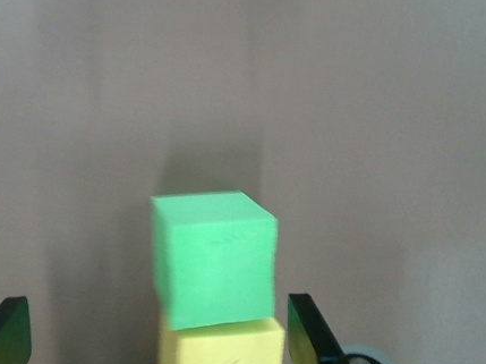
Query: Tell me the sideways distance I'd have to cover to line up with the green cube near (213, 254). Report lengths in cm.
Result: right: 2.5
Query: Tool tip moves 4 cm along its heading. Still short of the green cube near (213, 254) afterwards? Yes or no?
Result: Yes
